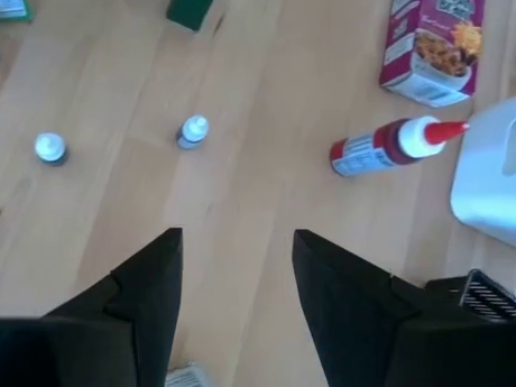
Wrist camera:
> Determine the physical width of the small red-capped bottle.
That'd be about 0.033 m.
> Please tell me the depth of the small red-capped bottle as seen from the camera.
Roughly 0.254 m.
